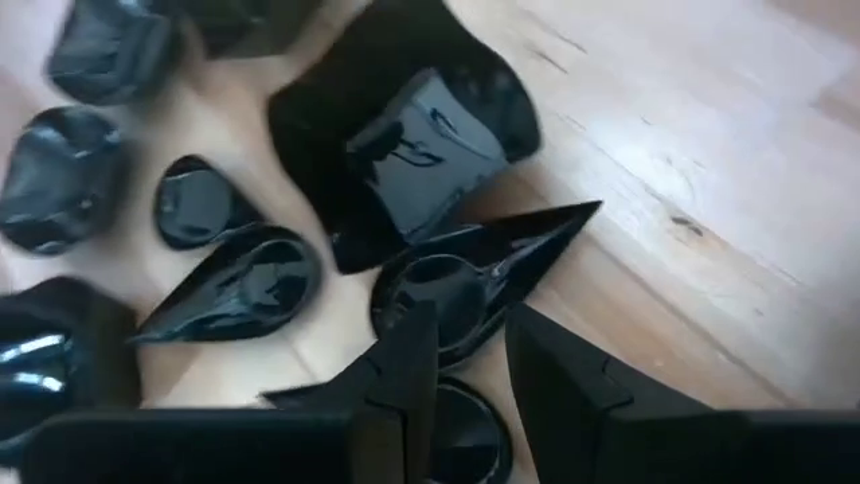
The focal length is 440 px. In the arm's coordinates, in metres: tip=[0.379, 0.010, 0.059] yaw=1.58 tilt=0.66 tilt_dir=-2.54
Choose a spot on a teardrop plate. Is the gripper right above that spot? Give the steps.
Teardrop plate: pixel (444, 291)
Going straight down, the gripper lands at: (521, 317)
Offset right in the picture ~ -0.028 m
Offset up in the picture ~ 0.009 m
Picture right, in the arm's axes = (cos(yaw), sin(yaw)) = (cos(1.58), sin(1.58)) = (-0.009, 1.000)
Picture up, in the arm's axes = (-sin(yaw), cos(yaw)) = (-1.000, -0.009)
Move = offset right * picture right + offset up * picture up = -0.028 * (-0.009, 1.000) + 0.009 * (-1.000, -0.009) = (-0.009, -0.028) m
Target = tip + move = (0.379, 0.010) + (-0.009, -0.028) = (0.370, -0.018) m
Distance to move = sqrt((-0.009)**2 + (-0.028)**2) = 0.029 m
Lined up (within 0.02 m)? 0.029 >= 0.02, so no
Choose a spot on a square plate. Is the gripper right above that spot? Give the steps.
Square plate: pixel (418, 135)
Going straight down, the gripper lands at: (521, 317)
Offset right in the picture ~ -0.039 m
Offset up in the picture ~ 0.075 m
Picture right, in the arm's axes = (cos(yaw), sin(yaw)) = (cos(1.58), sin(1.58)) = (-0.009, 1.000)
Picture up, in the arm's axes = (-sin(yaw), cos(yaw)) = (-1.000, -0.009)
Move = offset right * picture right + offset up * picture up = -0.039 * (-0.009, 1.000) + 0.075 * (-1.000, -0.009) = (-0.075, -0.040) m
Target = tip + move = (0.379, 0.010) + (-0.075, -0.040) = (0.304, -0.030) m
Distance to move = sqrt((-0.075)**2 + (-0.040)**2) = 0.085 m
Lined up (within 0.02 m)? 0.085 >= 0.02, so no
